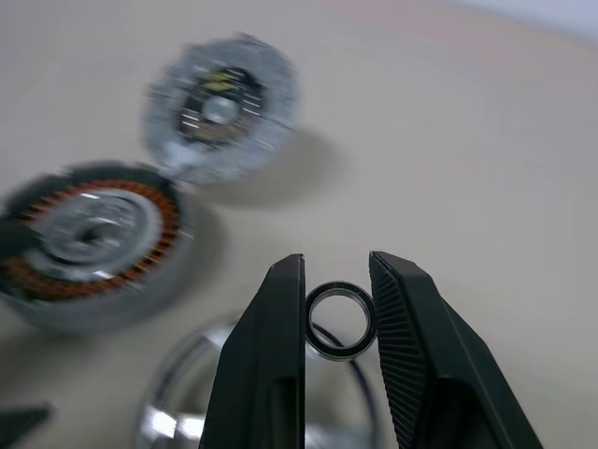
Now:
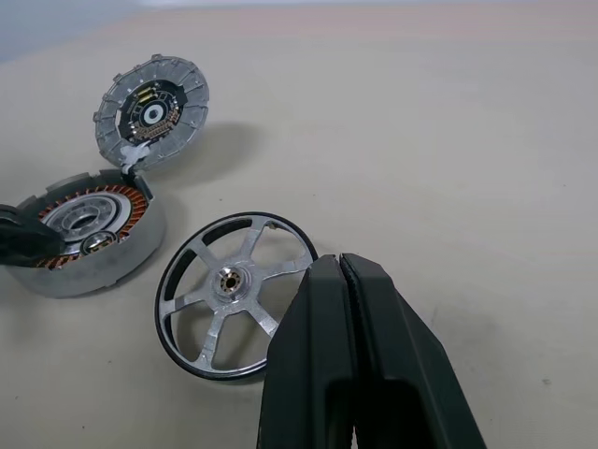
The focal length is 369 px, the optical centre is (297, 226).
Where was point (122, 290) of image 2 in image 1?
[118, 343]
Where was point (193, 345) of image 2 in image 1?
out of view
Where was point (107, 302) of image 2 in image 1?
[95, 355]
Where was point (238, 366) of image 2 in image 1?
out of view
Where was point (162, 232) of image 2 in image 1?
[188, 271]
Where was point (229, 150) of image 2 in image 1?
[298, 174]
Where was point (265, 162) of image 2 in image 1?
[339, 209]
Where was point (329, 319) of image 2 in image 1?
on the gripper
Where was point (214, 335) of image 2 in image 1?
out of view
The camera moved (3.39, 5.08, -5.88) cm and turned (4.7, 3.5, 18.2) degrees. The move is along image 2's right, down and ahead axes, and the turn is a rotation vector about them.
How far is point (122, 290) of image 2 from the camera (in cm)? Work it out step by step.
Same point in image 1: (118, 343)
Lens distortion: small
Corrected for the turn = (118, 343) rotated by (-4.7, -3.5, -18.2) degrees = (137, 439)
Disparity in y = 439 − 290 = 149 px
Pixels from centre = 439 − 226 = 213 px
Depth = (focal length × move down − pixels from centre × move ahead) ÷ disparity = (369 × 5.08 − 213 × (-5.88)) ÷ 149 = (1874.52 − (-1252.44)) ÷ 149 = 3126.96 ÷ 149 = 21.0 cm
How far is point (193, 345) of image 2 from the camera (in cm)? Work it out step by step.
Same point in image 1: out of view, so can't triangulate
Depth ≈ 17.8 cm
